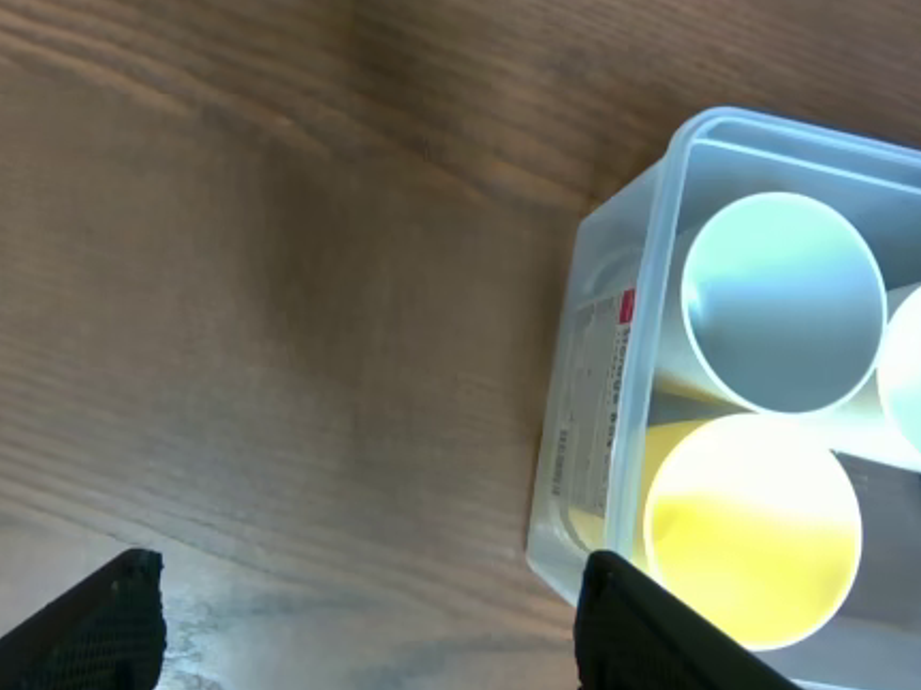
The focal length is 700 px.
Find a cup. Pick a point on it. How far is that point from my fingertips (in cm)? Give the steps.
Where the fingertips would meet: pixel (351, 589), depth: about 9.5 cm
Cup: pixel (774, 306), depth: about 25.7 cm
Ahead = object depth - fingertip depth = 25.7 - 9.5 = 16.2 cm
Right of the fingertips: about 15.6 cm
Down from the fingertips: about -4.8 cm
Distance = sqrt(ahead^2 + right^2 + down^2) = sqrt(16.2^2 + 15.6^2 + (-4.8)^2) = 23.0 cm
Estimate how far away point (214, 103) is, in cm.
30.0
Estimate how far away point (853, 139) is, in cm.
22.6
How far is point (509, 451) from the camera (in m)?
0.31
